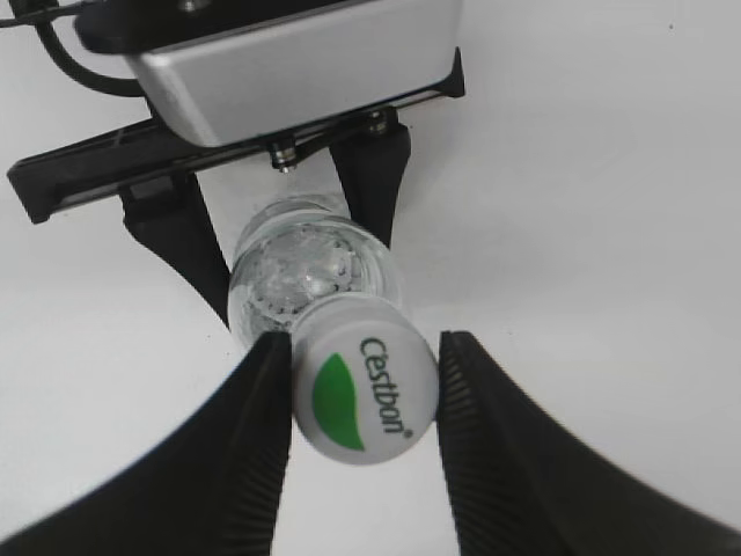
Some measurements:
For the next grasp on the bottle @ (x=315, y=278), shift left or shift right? left
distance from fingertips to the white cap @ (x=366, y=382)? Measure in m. 0.011 meters from the fingertips.
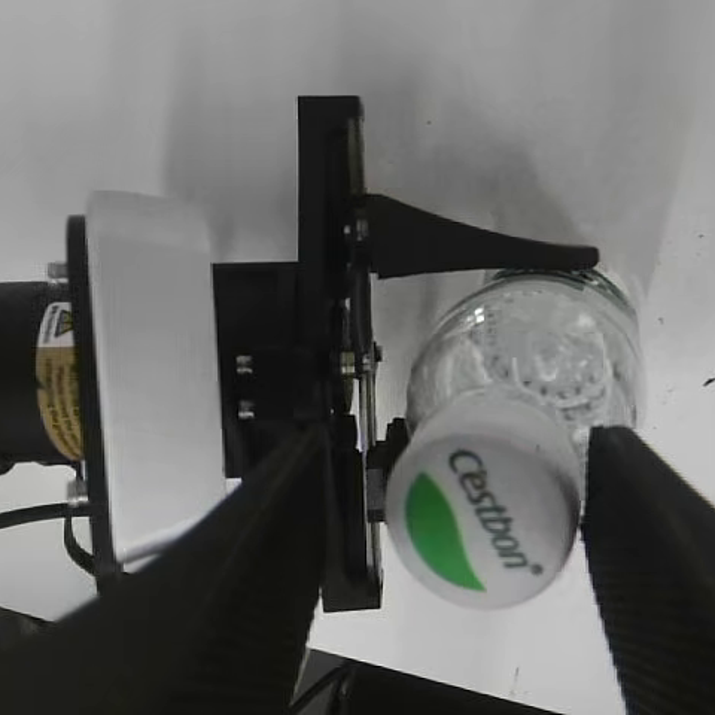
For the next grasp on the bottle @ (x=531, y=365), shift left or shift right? right
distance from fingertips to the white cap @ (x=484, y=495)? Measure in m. 0.012 meters from the fingertips.
